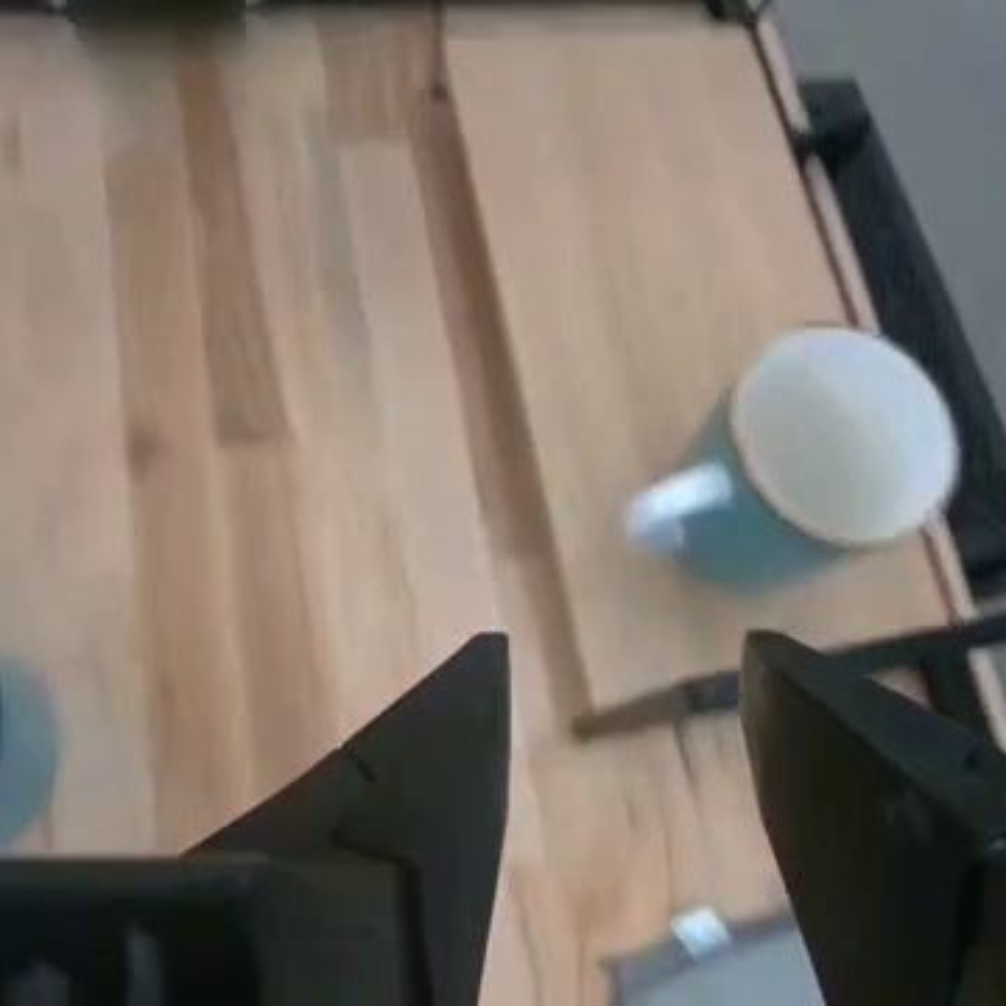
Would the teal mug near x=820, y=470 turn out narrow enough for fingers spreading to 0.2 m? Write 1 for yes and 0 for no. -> 1
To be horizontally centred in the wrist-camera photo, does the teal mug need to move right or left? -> left
